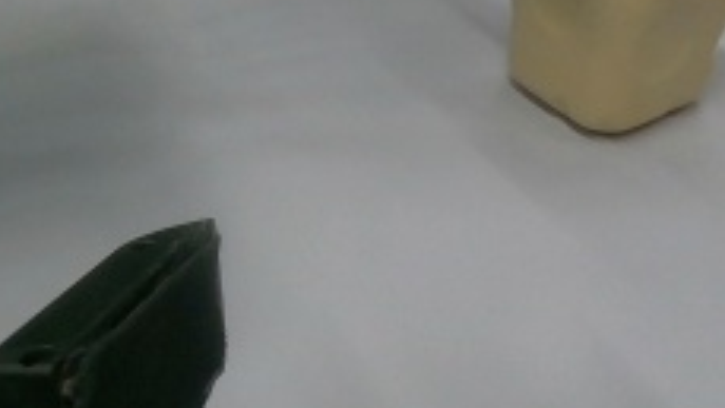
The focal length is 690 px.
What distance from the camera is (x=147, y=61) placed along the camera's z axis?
1.305 ft

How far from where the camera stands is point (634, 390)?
0.217 m

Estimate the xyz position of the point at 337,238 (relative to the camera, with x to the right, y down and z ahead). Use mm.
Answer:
(-10, 14, 282)

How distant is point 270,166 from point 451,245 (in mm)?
96

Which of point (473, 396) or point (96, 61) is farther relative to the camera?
point (96, 61)

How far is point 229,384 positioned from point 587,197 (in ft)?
0.540

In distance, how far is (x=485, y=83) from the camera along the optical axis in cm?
36.1

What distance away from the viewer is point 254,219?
0.293m

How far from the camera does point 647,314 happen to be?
0.239 meters

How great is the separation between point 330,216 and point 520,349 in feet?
0.329

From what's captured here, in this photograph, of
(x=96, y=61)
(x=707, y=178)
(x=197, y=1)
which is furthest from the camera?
(x=197, y=1)

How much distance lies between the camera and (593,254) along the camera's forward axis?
0.865ft

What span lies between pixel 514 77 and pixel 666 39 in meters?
0.083

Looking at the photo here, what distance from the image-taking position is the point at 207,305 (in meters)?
0.093

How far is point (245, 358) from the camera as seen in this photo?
24.1 cm

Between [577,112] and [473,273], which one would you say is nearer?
[473,273]

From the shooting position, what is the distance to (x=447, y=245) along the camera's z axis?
274 millimetres

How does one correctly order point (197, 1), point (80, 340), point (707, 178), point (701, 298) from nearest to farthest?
point (80, 340) → point (701, 298) → point (707, 178) → point (197, 1)

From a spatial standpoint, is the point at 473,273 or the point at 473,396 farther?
the point at 473,273

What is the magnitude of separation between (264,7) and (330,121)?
0.135 metres

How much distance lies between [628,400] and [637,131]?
153mm

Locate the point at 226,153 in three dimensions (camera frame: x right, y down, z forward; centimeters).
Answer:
(-6.2, -2.3, 33.0)

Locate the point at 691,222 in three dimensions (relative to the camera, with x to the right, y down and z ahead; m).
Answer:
(0.137, 0.008, 0.273)
